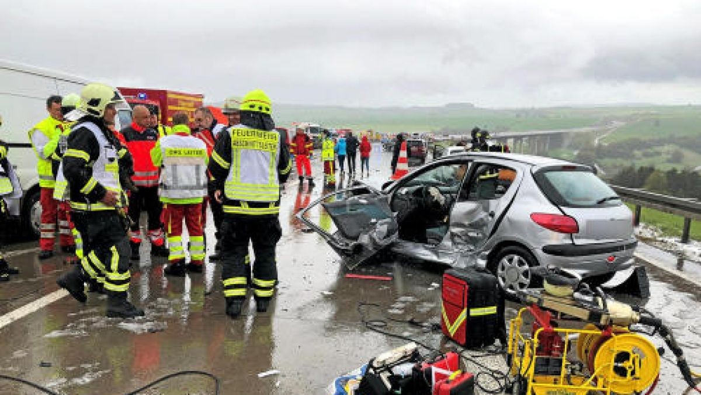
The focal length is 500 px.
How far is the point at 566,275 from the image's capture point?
340 cm

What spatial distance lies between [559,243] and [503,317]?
1.15 meters

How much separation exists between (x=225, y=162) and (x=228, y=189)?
0.83ft

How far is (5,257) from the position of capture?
6391 millimetres

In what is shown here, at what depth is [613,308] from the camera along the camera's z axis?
3.15 meters

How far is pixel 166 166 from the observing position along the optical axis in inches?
228

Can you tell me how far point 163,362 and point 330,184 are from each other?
12269 millimetres

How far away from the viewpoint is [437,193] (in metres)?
6.45

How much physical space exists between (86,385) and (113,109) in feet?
7.94

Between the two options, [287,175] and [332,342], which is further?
[287,175]

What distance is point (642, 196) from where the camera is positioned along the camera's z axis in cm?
930

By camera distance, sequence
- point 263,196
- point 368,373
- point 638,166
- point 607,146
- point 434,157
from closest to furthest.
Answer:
point 368,373 < point 263,196 < point 434,157 < point 638,166 < point 607,146

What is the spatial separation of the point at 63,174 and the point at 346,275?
329 centimetres

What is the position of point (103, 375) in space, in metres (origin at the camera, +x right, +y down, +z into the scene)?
(-1.70, 1.23, 3.44)

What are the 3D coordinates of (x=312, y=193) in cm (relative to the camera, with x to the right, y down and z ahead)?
(-107, -11, 1393)

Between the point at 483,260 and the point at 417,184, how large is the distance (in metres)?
1.64

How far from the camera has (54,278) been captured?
5578 millimetres

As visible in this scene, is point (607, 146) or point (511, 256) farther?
point (607, 146)

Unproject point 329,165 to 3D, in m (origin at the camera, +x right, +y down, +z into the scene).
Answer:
(-0.67, -1.03, 16.25)

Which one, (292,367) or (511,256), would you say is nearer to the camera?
(292,367)

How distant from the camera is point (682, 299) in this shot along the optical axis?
5.62 m

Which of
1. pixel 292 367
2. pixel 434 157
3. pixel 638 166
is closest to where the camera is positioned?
pixel 292 367

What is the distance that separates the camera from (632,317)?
3.09 meters
